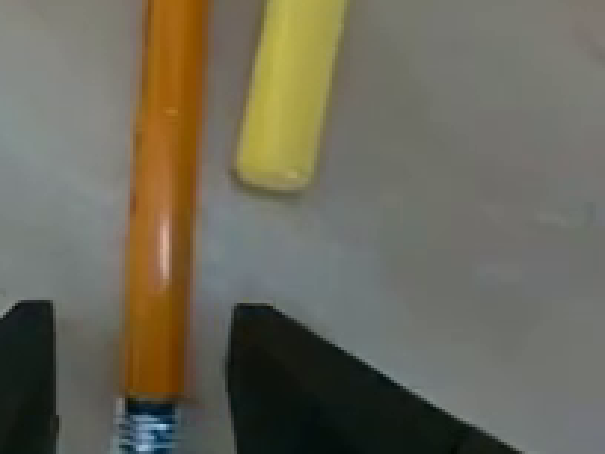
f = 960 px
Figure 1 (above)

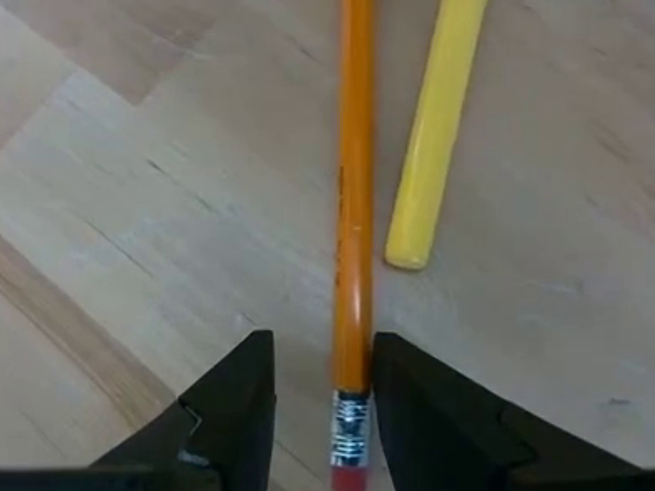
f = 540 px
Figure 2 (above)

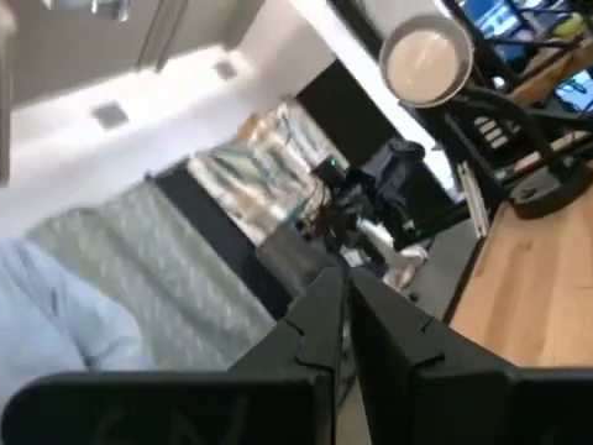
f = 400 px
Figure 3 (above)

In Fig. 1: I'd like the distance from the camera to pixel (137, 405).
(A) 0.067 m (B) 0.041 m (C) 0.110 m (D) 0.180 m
(C)

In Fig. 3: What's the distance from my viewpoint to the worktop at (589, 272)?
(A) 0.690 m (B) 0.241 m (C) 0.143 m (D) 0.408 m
(D)

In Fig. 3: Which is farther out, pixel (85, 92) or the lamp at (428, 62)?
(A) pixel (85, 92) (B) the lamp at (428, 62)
(A)

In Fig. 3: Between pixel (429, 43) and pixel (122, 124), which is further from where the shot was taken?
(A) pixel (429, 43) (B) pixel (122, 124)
(B)

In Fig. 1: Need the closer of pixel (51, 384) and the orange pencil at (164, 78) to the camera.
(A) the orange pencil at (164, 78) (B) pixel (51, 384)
(B)

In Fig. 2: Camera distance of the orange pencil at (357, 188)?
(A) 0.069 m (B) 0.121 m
(B)

